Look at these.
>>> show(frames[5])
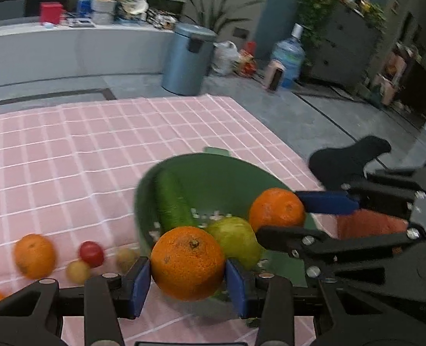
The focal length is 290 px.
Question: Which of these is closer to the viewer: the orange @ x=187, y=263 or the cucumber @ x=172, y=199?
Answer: orange

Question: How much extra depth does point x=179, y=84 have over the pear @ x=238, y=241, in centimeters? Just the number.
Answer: 134.8

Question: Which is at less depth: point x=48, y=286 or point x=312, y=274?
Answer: point x=48, y=286

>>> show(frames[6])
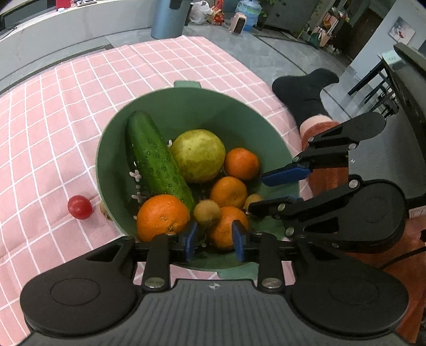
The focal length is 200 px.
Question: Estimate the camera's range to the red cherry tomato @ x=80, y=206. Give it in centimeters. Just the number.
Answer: 16.7

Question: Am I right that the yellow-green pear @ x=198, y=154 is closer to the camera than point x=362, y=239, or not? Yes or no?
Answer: No.

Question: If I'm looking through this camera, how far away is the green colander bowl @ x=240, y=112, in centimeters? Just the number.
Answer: 23.1

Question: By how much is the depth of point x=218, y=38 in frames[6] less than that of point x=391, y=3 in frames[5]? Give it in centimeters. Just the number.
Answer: 150.7

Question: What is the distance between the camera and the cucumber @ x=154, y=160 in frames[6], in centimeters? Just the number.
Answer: 17.1

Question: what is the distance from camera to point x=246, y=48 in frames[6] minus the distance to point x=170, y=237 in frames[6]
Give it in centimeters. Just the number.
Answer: 139.6

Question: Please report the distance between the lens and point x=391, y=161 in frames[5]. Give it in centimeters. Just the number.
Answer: 202.8

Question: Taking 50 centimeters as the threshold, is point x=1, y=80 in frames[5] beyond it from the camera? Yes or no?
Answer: Yes.

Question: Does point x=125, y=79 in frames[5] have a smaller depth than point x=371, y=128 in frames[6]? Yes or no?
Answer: No.

